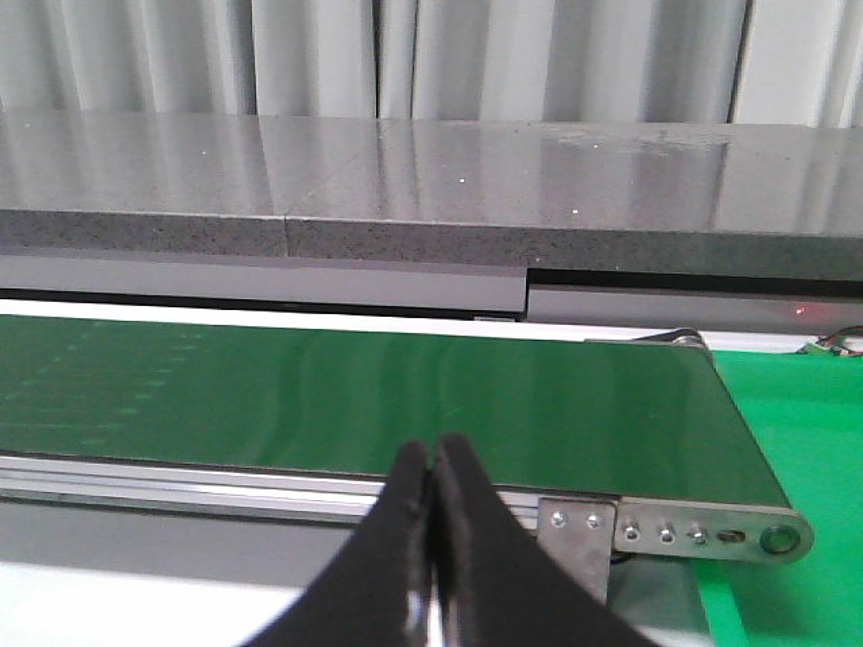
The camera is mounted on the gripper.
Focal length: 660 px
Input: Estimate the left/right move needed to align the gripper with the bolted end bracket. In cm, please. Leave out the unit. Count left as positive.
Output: -6.2
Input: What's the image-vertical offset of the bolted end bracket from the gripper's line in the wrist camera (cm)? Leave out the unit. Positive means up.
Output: -12.6
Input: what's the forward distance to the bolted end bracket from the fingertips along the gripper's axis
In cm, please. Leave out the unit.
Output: 14.9
